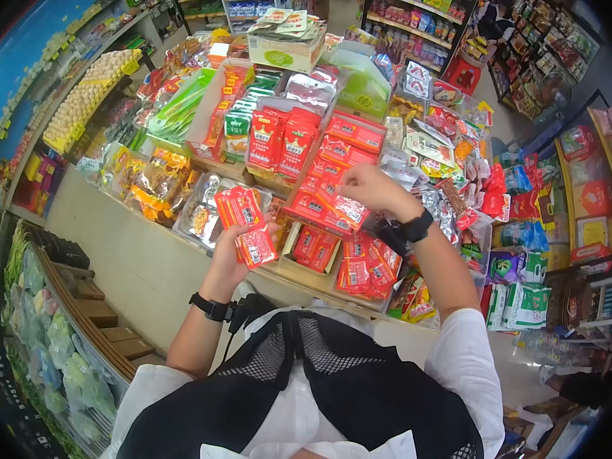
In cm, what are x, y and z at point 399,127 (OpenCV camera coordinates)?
(31.1, -33.4, 67.8)

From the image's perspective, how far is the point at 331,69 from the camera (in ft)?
1.667

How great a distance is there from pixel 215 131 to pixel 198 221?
0.256 meters

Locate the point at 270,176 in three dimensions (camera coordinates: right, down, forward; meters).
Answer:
(-0.084, -0.124, 0.542)

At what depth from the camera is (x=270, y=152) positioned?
48.9 cm

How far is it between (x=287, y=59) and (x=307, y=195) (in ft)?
1.090

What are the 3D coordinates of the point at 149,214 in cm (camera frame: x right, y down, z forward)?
(-45.3, -3.9, 57.1)

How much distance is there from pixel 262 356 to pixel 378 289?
36.8 centimetres

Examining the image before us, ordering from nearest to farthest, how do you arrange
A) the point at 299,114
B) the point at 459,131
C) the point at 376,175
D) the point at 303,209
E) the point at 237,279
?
the point at 376,175, the point at 237,279, the point at 299,114, the point at 303,209, the point at 459,131

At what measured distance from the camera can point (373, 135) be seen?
54.5cm

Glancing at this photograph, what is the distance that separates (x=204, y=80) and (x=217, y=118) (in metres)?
0.210

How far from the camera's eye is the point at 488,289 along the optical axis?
3.991ft

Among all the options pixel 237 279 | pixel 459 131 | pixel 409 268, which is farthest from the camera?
pixel 459 131

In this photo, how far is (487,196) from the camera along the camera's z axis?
0.603 metres

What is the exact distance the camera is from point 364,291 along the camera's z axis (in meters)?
0.575

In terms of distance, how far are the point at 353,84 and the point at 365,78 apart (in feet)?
0.127

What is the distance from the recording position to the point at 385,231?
0.373 m

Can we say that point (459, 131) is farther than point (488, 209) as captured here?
Yes

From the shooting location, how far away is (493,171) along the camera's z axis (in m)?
0.614

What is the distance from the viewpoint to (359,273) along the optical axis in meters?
0.571

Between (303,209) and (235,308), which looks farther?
(303,209)

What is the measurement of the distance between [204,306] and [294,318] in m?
0.169

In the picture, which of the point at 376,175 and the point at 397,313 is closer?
the point at 376,175
